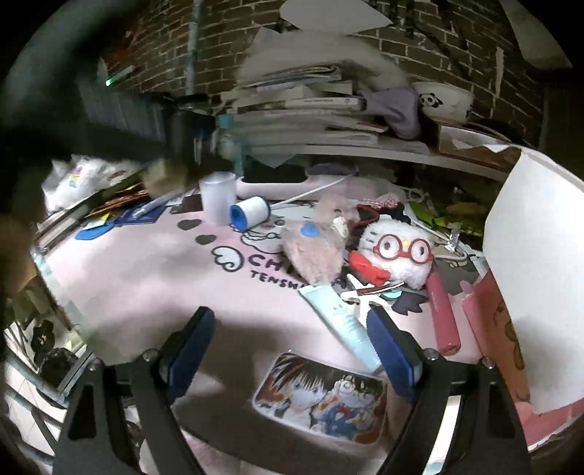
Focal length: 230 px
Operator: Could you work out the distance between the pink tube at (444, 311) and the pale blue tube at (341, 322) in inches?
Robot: 3 inches.
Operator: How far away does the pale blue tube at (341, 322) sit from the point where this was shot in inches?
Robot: 5 inches.
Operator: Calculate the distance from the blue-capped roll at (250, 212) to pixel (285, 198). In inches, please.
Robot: 3 inches.
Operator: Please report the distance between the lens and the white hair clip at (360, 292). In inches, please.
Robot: 6 inches.
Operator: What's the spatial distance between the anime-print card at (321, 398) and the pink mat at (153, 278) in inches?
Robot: 6 inches.
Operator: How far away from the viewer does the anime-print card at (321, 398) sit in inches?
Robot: 4 inches.
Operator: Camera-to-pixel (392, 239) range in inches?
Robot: 6 inches.
